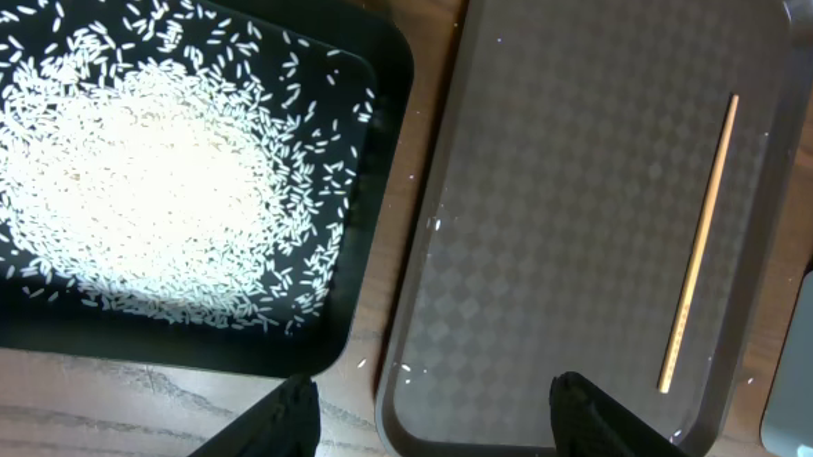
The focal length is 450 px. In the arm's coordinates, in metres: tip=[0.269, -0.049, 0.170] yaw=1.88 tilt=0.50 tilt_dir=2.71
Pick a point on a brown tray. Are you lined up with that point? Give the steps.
Brown tray: pixel (601, 71)
Spot straight below the gripper: (323, 268)
Offset right in the picture ≈ 0.187 m
Offset up in the picture ≈ 0.129 m
Picture right, in the arm's axes = (cos(yaw), sin(yaw)) = (cos(1.88), sin(1.88)) = (-0.304, 0.953)
Picture up, in the arm's axes = (-sin(yaw), cos(yaw)) = (-0.953, -0.304)
Move = offset right × picture right + offset up × picture up = 0.187 × (-0.304, 0.953) + 0.129 × (-0.953, -0.304) = (-0.180, 0.139) m
Target = tip + move = (0.269, -0.049) + (-0.180, 0.139) = (0.089, 0.090) m
Distance to move = √((-0.180)² + 0.139²) = 0.227 m
Lined up (within 0.02 m)? 0.227 ≥ 0.02, so no
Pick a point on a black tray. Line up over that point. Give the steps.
Black tray: pixel (71, 329)
Spot straight below the gripper: (323, 268)
Offset right in the picture ≈ -0.119 m
Offset up in the picture ≈ -0.022 m
Picture right, in the arm's axes = (cos(yaw), sin(yaw)) = (cos(1.88), sin(1.88)) = (-0.304, 0.953)
Picture up, in the arm's axes = (-sin(yaw), cos(yaw)) = (-0.953, -0.304)
Move = offset right × picture right + offset up × picture up = -0.119 × (-0.304, 0.953) + (-0.022) × (-0.953, -0.304) = (0.057, -0.107) m
Target = tip + move = (0.269, -0.049) + (0.057, -0.107) = (0.326, -0.156) m
Distance to move = √(0.057² + (-0.107)²) = 0.121 m
Lined up before the move (within 0.02 m)? 0.121 ≥ 0.02, so no
